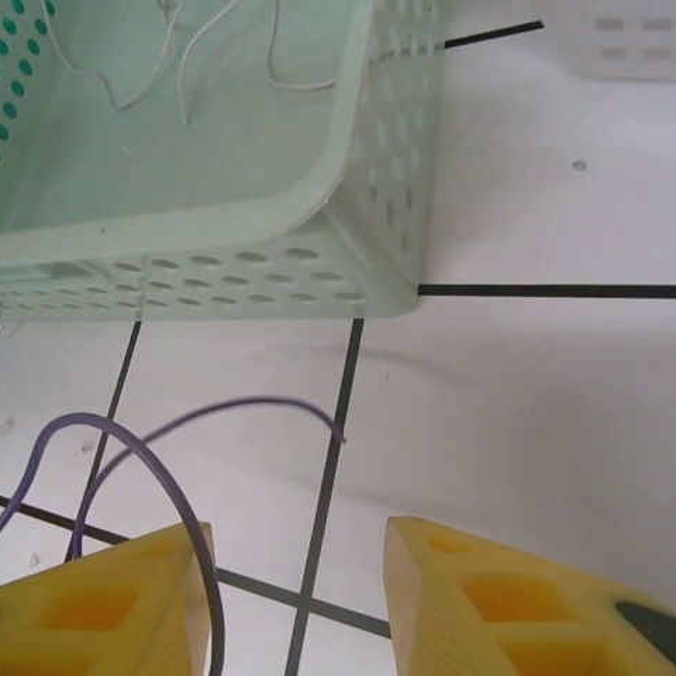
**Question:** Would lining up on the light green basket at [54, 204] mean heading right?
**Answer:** No

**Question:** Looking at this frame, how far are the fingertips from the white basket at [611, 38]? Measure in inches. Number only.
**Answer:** 6.0

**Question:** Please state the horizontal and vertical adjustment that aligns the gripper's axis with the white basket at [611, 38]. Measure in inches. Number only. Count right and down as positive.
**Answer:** [3.3, -3.1]

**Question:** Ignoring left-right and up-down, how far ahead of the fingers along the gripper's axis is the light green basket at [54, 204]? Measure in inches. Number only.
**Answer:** 8.8

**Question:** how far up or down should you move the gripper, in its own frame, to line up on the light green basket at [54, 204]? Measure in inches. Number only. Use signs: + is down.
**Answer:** -0.3

